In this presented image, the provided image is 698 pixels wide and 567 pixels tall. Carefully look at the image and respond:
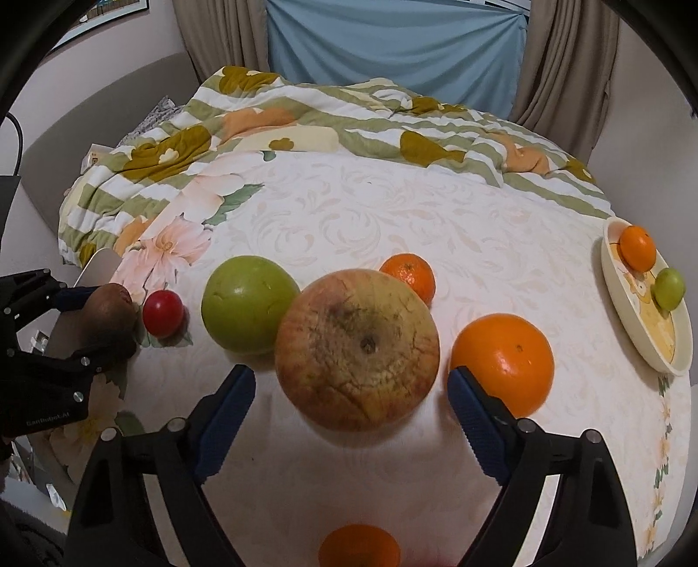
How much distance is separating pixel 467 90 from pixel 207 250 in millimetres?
1479

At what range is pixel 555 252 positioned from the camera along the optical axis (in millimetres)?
195

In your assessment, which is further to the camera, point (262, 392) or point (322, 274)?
point (322, 274)

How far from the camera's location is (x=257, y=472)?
115mm

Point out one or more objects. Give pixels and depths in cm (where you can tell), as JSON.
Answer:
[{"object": "kiwi", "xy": [111, 312]}, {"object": "cream plate", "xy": [633, 336]}, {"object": "small tangerine", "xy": [410, 277]}, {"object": "big red-yellow apple", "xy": [358, 353], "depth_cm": 9.3}, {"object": "large orange", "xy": [502, 362], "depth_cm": 10.1}, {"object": "green apple", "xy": [247, 303], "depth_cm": 11.8}]

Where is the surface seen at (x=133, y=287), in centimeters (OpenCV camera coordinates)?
(-19.1, -1.0, 18.0)

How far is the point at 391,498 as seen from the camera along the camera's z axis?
4.26 inches

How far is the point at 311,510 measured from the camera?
0.105 metres

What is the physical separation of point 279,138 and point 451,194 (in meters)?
0.552

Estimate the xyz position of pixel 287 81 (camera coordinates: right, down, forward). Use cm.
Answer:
(-22.3, -77.5, 70.2)

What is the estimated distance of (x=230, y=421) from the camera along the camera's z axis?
83 mm

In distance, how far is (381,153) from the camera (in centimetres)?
58.4

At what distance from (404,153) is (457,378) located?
620mm

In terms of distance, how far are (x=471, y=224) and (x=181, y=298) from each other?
24.4 centimetres

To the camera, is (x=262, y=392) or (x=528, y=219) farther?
(x=528, y=219)

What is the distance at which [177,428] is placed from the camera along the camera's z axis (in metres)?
0.062

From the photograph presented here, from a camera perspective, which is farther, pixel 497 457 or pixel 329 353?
pixel 329 353

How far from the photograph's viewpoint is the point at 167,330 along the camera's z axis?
14.6 cm
